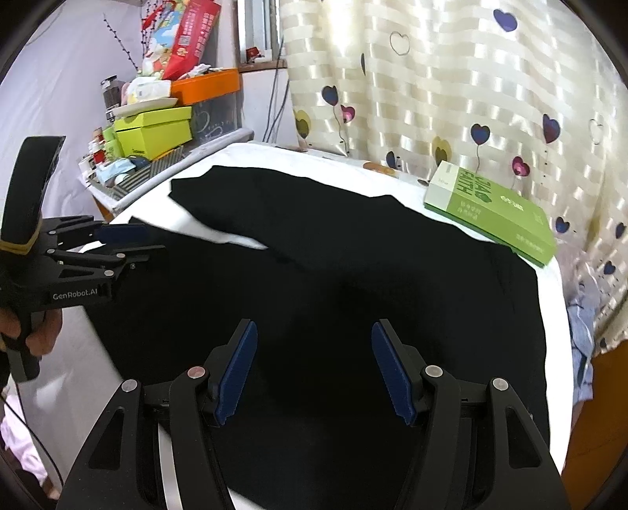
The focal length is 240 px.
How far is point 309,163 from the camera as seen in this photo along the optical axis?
43.7cm

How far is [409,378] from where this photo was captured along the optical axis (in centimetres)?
7.1

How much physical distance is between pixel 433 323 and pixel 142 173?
2.034ft

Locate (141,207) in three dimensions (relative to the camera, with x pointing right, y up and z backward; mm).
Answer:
(-309, 100, -352)

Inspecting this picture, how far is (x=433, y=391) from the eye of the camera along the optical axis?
0.212ft

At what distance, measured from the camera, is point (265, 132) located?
66.3cm

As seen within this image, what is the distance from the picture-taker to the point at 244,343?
95 millimetres

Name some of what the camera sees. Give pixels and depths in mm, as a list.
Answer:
- pants (373,275): 223 mm

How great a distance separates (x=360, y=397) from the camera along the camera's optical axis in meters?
0.15

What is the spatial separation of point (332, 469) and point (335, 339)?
103 mm

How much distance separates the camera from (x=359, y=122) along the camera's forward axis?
18.35 inches

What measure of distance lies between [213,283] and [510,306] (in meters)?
0.32

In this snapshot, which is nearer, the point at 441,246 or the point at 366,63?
the point at 441,246

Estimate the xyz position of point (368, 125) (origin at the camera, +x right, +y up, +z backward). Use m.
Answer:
(0.116, 0.283, -0.431)

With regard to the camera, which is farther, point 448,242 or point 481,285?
point 448,242

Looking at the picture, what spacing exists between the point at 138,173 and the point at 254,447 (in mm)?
576

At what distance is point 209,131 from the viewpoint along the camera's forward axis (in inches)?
23.27

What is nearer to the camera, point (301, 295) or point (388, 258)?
point (301, 295)
